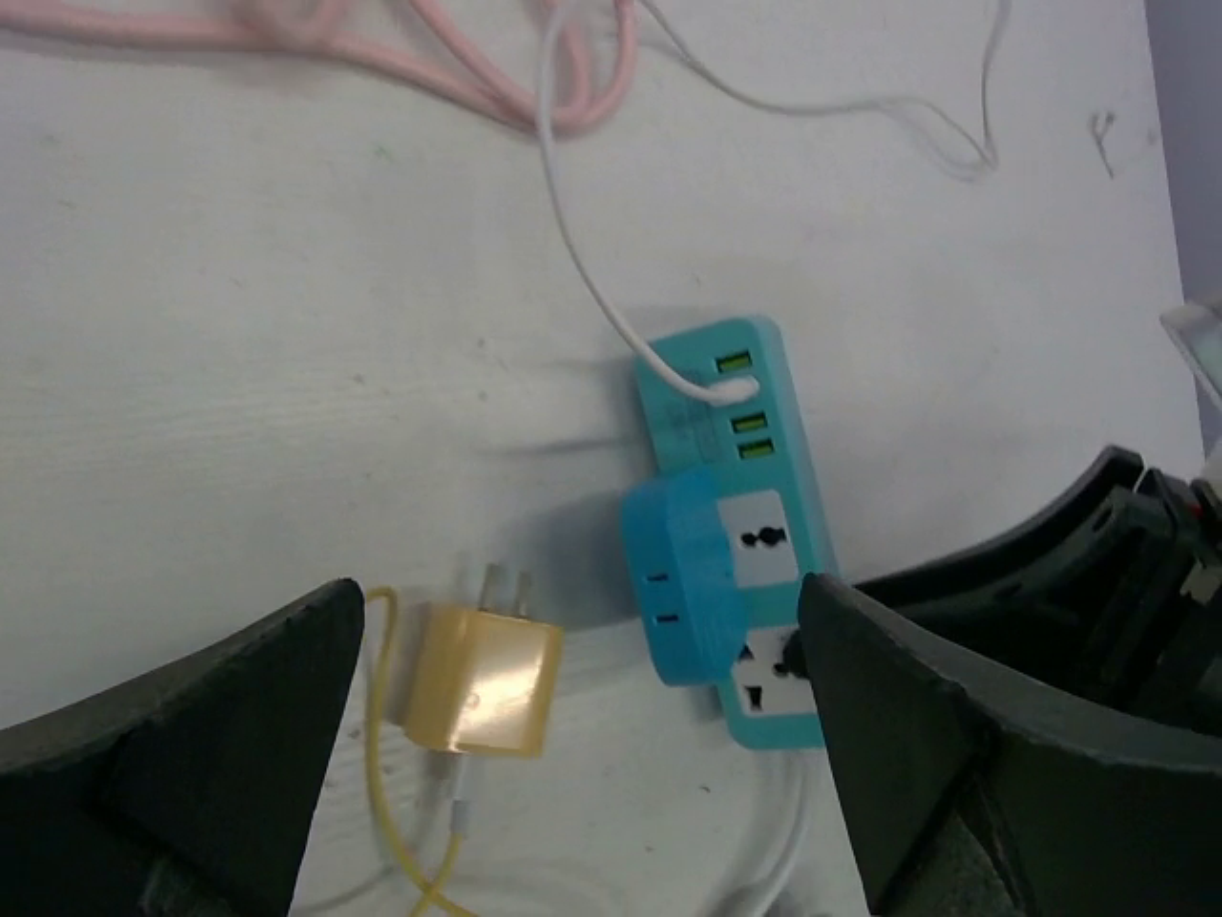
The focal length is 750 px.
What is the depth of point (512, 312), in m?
0.26
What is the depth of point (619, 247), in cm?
29.0
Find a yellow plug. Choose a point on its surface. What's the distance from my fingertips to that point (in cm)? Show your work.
Where the fingertips would meet: pixel (582, 588), depth ≈ 14.8 cm
Yellow plug: pixel (485, 667), depth ≈ 22.2 cm
Forward = object depth - fingertip depth = 22.2 - 14.8 = 7.4 cm
Right of the fingertips ≈ -3.3 cm
Down from the fingertips ≈ 3.6 cm
Straight-line distance = √(forward² + right² + down²) = √(7.4² + (-3.3)² + 3.6²) = 8.9 cm
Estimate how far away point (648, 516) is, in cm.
22.0
